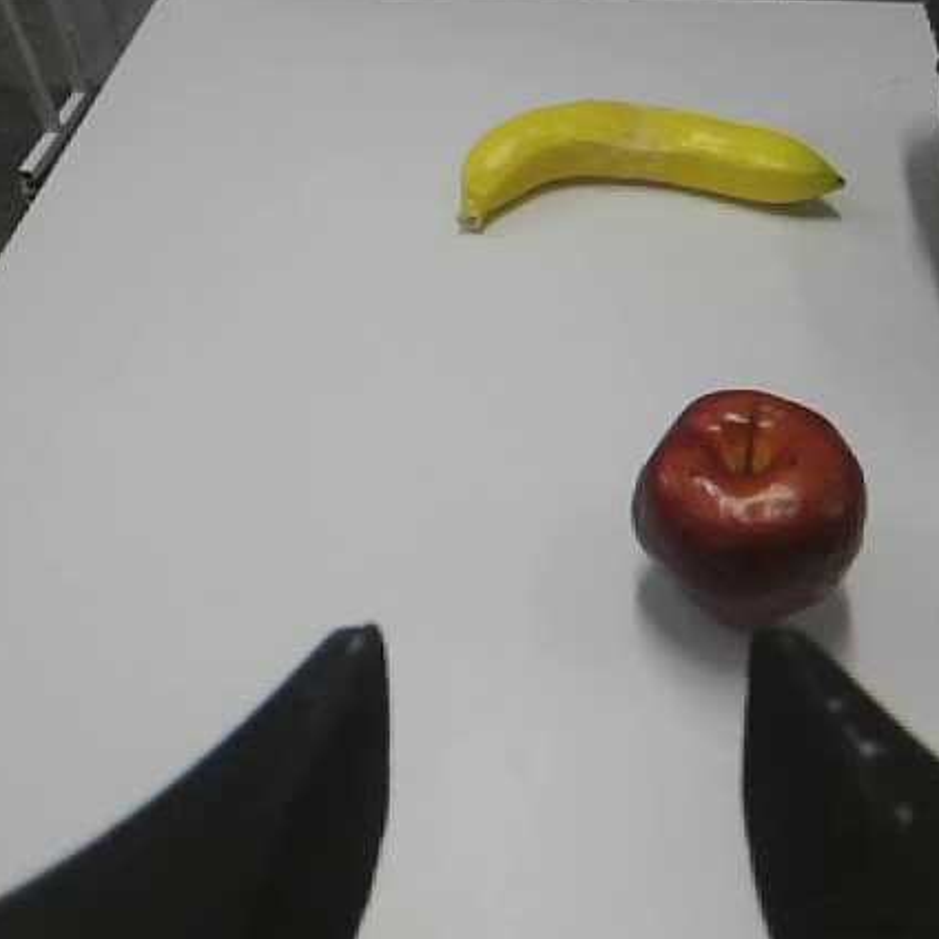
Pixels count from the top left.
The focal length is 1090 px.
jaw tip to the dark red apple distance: 21.1 centimeters
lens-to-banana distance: 50.6 centimeters
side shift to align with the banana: right: 4.0 centimeters
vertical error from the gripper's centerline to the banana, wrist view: up: 0.5 centimeters
